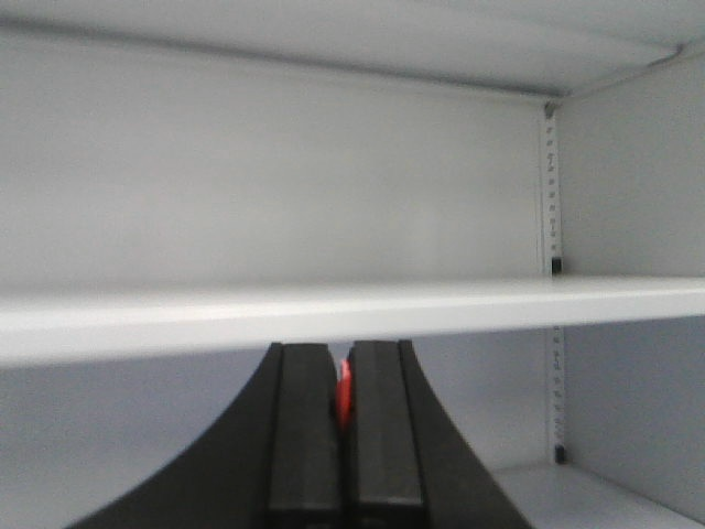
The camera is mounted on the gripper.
(1) How far does the spot at (x=137, y=194) lie from the point of view of this shot?
Solution: About 60.1 cm.
(2) What's the spatial distance between the spot at (x=196, y=444) and the spot at (x=318, y=488)?
Solution: About 1.9 cm.
(3) Report the depth value at the spot at (x=318, y=488).
Solution: About 7.1 cm.
(4) How far from the camera would you say the spot at (x=356, y=100) is?
Solution: About 70.3 cm.
(5) Tell me the distance between the camera and the spot at (x=196, y=444).
Solution: About 7.7 cm.
(6) When you look at this picture and think about how far things are from the camera, which would you say is nearer, the spot at (x=161, y=55) or the spot at (x=333, y=163)?
Solution: The spot at (x=161, y=55).
(7) What is the direct line distance between the spot at (x=161, y=55) and the spot at (x=333, y=163)?
Solution: About 23.2 cm.
